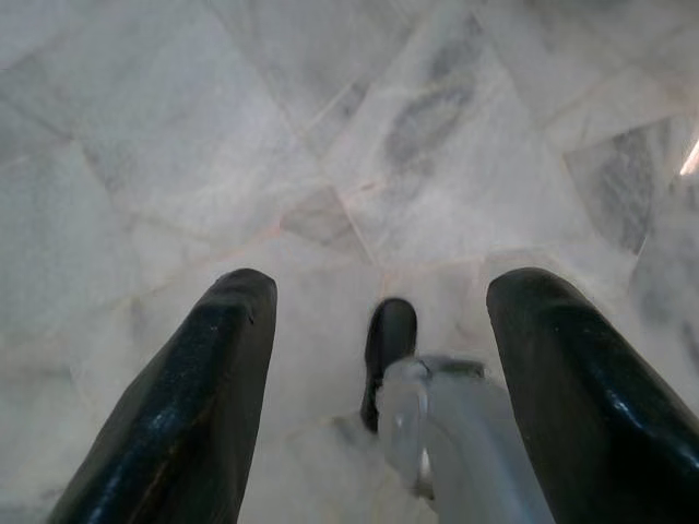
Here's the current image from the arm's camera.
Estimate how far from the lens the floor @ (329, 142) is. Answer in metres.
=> 0.638 m
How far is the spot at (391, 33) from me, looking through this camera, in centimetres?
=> 64.8 cm
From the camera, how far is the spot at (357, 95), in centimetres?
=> 64.2 cm
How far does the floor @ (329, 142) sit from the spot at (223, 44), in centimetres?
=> 21.2 cm
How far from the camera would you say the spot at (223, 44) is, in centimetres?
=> 63.8 cm
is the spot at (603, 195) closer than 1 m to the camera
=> Yes
